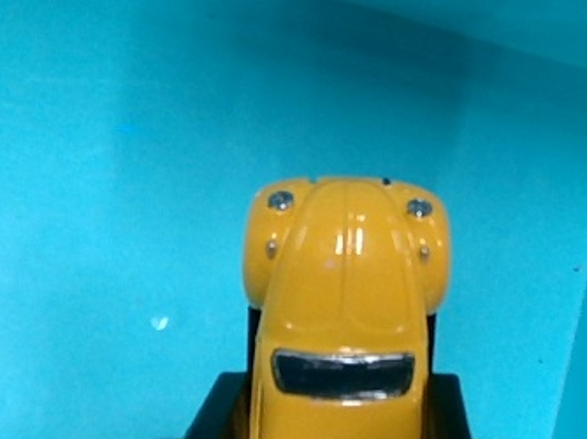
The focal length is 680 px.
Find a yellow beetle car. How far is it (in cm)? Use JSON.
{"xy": [348, 255], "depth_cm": 14.0}
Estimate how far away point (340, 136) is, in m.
0.224
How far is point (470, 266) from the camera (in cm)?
24.5
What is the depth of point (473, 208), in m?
0.243
